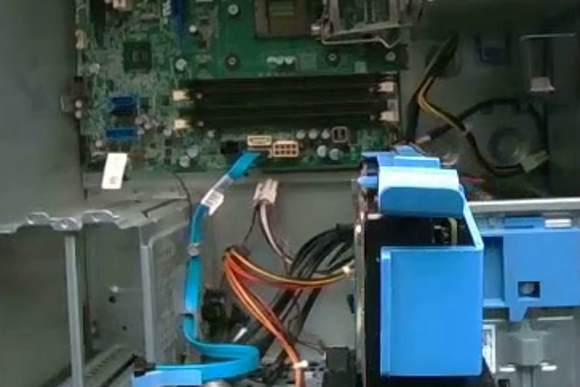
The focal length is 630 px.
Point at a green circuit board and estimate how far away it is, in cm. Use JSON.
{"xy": [206, 63], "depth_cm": 46.7}
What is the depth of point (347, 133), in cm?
45.9
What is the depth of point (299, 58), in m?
0.465
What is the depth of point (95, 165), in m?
0.473
